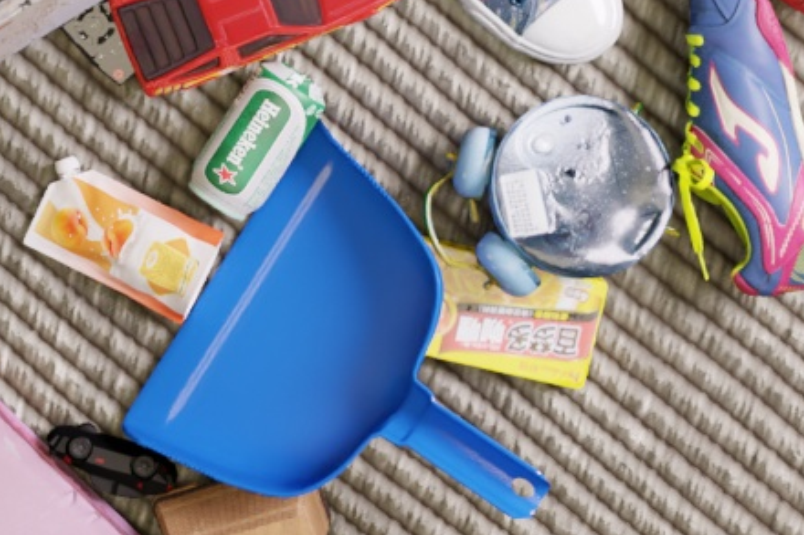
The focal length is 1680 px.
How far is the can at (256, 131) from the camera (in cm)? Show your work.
Opposite edges: (302, 73), (213, 207)
Real size ≈ 10.5 cm
Size in pixels = √((302 − 213)² + (207 − 73)²) = 161 px
Depth = focal length × real size / size in pixels = 1680 × 10.5 / 161 = 109.6 cm
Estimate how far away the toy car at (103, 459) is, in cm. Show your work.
Opposite edges: (47, 433), (172, 490)
Real size ≈ 9.3 cm
Size in pixels = √((172 − 47)² + (490 − 433)²) = 137 px
Depth = focal length × real size / size in pixels = 1680 × 9.3 / 137 = 114.0 cm
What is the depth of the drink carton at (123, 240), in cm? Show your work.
Opposite edges: (42, 196), (206, 280)
Real size ≈ 12.3 cm
Size in pixels = √((206 − 42)² + (280 − 196)²) = 184 px
Depth = focal length × real size / size in pixels = 1680 × 12.3 / 184 = 112.3 cm
